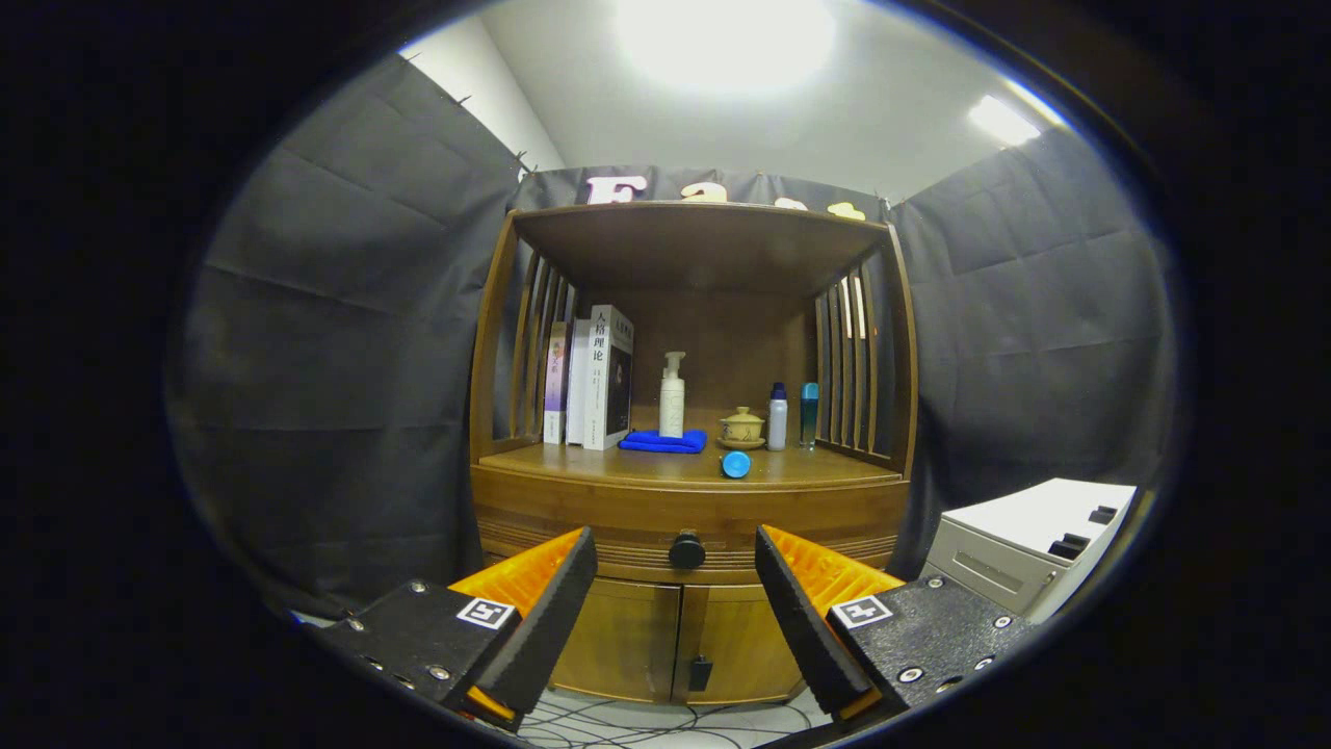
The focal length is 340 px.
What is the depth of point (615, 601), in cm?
31.9
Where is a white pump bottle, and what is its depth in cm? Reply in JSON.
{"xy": [673, 397], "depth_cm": 59.0}
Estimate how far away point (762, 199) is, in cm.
120.1
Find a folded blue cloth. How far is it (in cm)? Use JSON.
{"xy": [662, 442], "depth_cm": 53.7}
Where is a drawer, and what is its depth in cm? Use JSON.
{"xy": [582, 515], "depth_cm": 33.0}
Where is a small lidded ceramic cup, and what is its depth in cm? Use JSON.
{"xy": [741, 427], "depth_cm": 56.9}
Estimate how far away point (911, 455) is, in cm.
32.2
